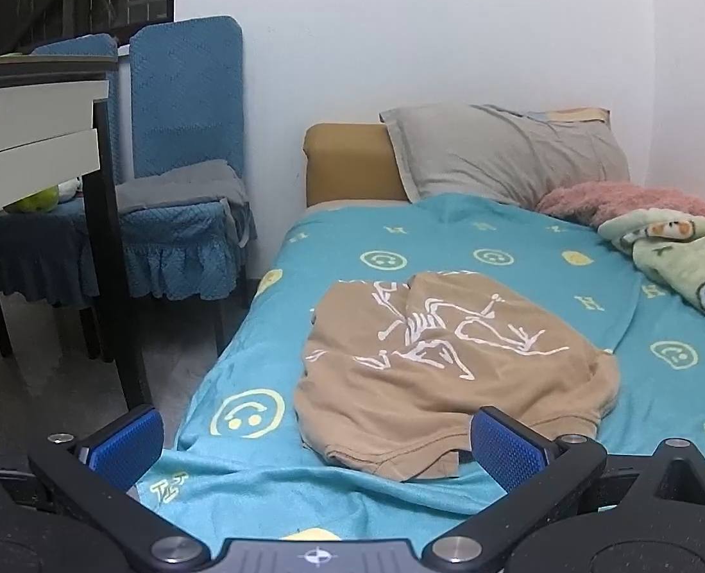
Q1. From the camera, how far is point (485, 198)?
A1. From where the picture was taken, point (485, 198) is about 42.4in away.

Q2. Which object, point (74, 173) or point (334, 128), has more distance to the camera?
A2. Seen from the camera, of point (74, 173) and point (334, 128) the further one is point (334, 128).

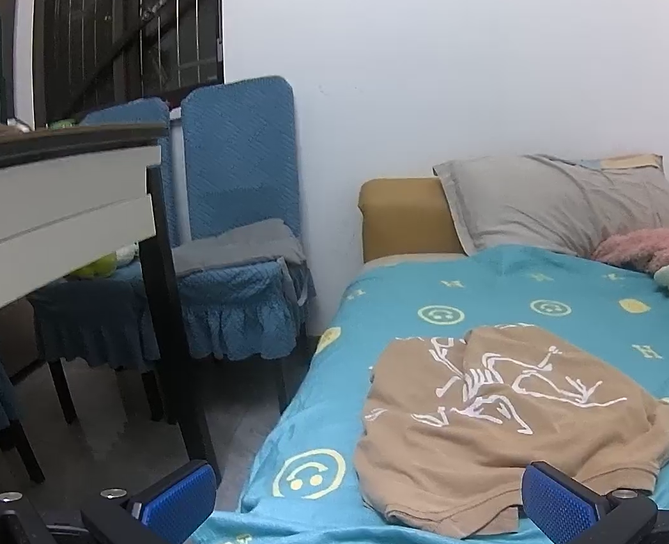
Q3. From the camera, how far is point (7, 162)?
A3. From where the picture was taken, point (7, 162) is about 17.6in away.

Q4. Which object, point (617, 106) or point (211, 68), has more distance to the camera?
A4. Seen from the camera, of point (617, 106) and point (211, 68) the further one is point (211, 68).

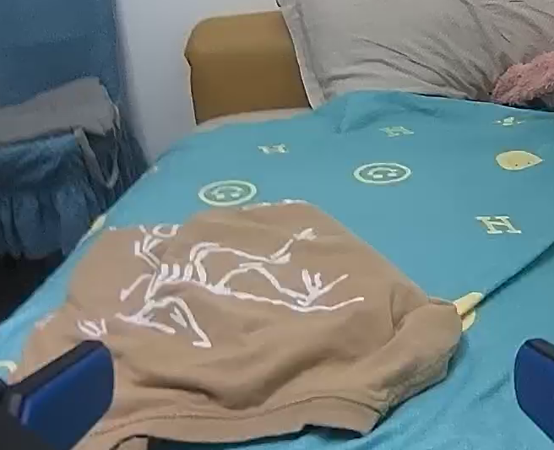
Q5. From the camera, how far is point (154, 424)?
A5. From where the picture was taken, point (154, 424) is about 14.7in away.

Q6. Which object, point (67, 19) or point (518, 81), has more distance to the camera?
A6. Seen from the camera, of point (67, 19) and point (518, 81) the further one is point (67, 19).

